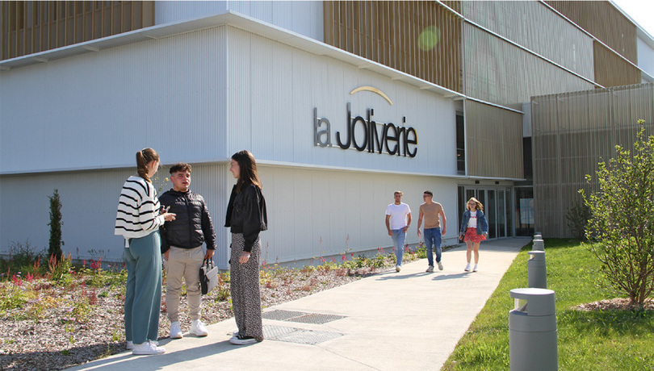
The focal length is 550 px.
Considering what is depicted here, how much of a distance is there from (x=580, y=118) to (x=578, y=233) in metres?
5.49

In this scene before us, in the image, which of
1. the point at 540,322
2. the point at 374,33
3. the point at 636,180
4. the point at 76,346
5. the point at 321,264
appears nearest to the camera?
the point at 540,322

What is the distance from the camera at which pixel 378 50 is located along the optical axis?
59.7 feet

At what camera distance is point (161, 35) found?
14391 millimetres

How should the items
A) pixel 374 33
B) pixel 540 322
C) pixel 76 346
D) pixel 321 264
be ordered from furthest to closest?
pixel 374 33, pixel 321 264, pixel 76 346, pixel 540 322

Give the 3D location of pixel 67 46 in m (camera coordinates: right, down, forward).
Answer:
(-7.42, -3.98, 15.70)

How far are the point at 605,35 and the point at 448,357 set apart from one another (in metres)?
38.0

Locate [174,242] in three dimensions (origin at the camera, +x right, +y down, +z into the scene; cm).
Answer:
(-173, 65, 623)

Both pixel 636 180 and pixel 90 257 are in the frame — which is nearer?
pixel 636 180

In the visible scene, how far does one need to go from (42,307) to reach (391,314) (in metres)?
4.72

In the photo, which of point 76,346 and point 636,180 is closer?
point 76,346

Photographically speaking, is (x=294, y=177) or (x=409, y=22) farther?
(x=409, y=22)

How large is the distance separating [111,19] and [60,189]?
5339 millimetres

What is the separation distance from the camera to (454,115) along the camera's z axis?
23781 mm

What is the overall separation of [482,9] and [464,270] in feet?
54.9

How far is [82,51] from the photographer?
1603 centimetres

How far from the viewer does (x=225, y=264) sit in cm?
1319

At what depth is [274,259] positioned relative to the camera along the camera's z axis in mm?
14156

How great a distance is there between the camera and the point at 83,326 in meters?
6.66

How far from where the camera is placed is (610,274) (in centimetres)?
745

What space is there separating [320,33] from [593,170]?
14473 mm

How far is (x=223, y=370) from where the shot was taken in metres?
5.08

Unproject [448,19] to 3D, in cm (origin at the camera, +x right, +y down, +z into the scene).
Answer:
(507, -692, 2292)
